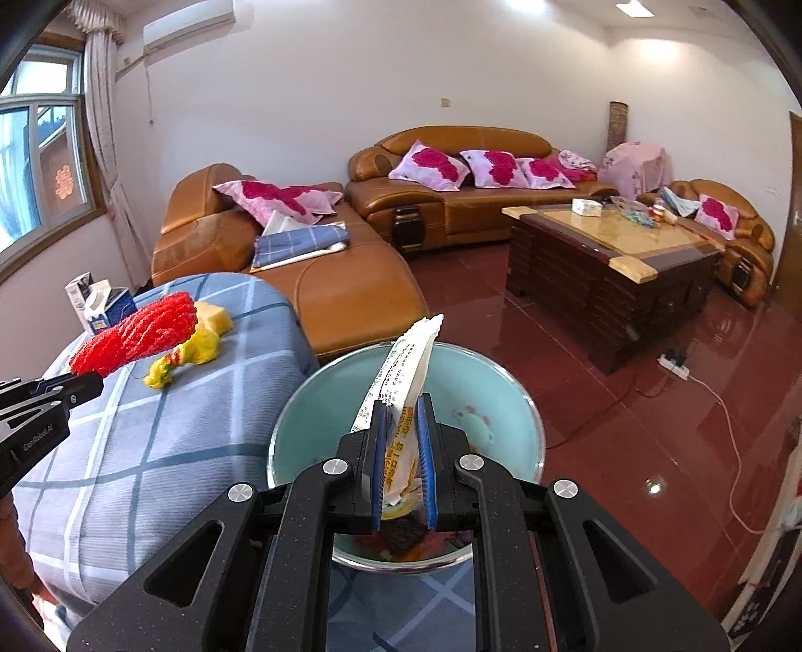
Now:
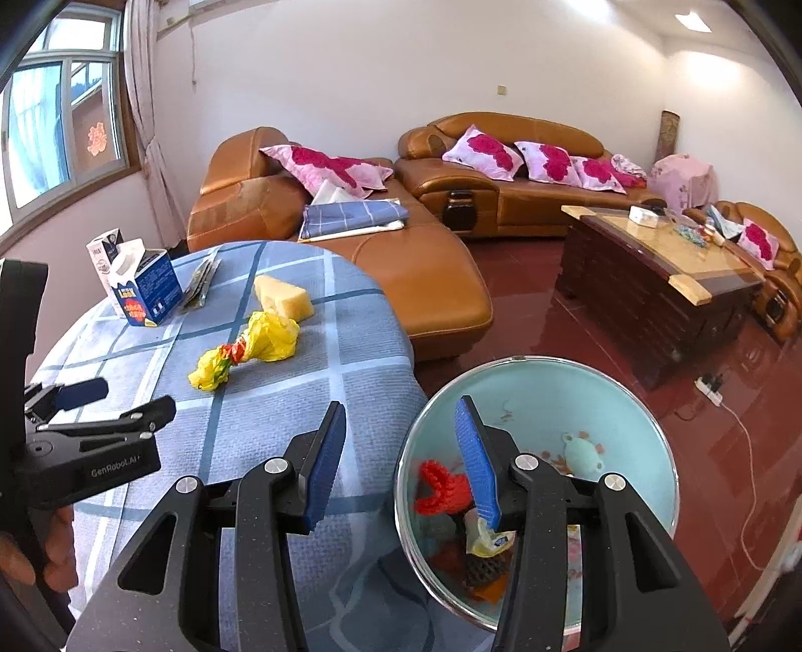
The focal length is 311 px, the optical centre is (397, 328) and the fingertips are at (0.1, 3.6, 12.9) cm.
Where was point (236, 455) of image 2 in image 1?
[172, 428]
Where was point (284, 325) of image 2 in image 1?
[206, 334]
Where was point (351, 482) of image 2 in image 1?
[236, 436]
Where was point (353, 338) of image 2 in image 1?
[257, 340]
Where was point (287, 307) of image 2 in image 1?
[212, 322]
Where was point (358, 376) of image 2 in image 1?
[254, 366]
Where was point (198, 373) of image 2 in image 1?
[150, 376]
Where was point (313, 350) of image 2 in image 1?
[228, 352]
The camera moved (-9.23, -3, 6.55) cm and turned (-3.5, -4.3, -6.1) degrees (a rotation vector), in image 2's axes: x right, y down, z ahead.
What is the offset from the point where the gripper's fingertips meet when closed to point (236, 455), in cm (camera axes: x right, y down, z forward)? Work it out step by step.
Match in image 1: (172, 428)
Lens distortion: significant, but it mostly cancels in the depth
Without the rotation = (172, 428) rotated by (3.5, 4.3, 6.1) degrees = (201, 382)
Parallax in y = 382 - 455 = -73 px
Pixels from centre = 382 - 328 = 54 px
Depth = (focal length * move down - pixels from centre * move ahead) / parallax = (311 * (-3) - 54 * 6.55) / (-73) = (-933 - 353.7) / (-73) = -1286.7 / (-73) = 17.6 cm
Right of the camera: about -10.8 cm
Down from the camera: about 8.6 cm
Offset = (right, down, depth) - fingertips = (-10.8, 8.6, 17.6) - (0.1, 3.6, 12.9) = (-10.9, 5.0, 4.7) cm
Is that point where the fingertips would close? no
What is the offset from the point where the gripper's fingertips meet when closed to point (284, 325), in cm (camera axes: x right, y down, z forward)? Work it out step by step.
Match in image 1: (206, 334)
Lens distortion: too large to triangulate
Depth by eye: about 23.9 cm
Right of the camera: about -9.0 cm
Down from the camera: about -0.3 cm
Offset = (right, down, depth) - fingertips = (-9.0, -0.3, 23.9) - (0.1, 3.6, 12.9) = (-9.1, -3.9, 11.0) cm
Is that point where the fingertips would close? no
